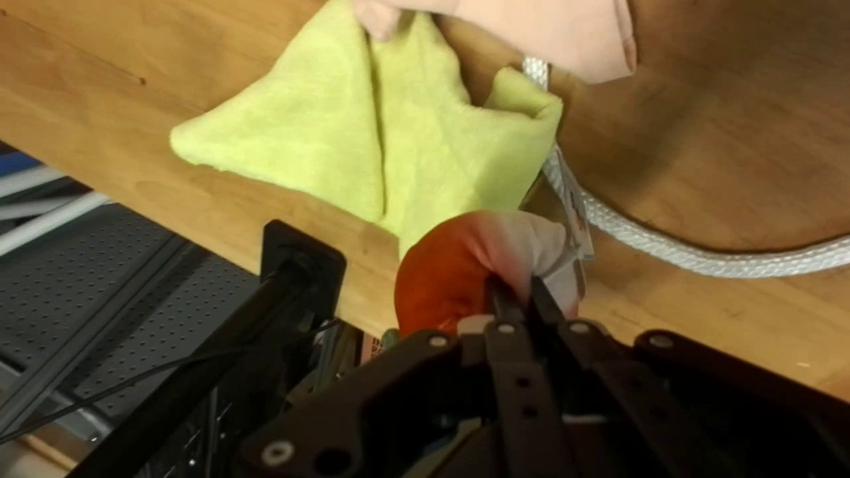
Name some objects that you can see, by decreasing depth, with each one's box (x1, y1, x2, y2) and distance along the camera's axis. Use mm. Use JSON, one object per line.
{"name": "yellow cloth", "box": [171, 0, 562, 255], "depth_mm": 311}
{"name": "white braided rope", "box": [523, 58, 850, 279], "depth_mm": 257}
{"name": "pink cloth", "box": [352, 0, 637, 84], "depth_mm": 226}

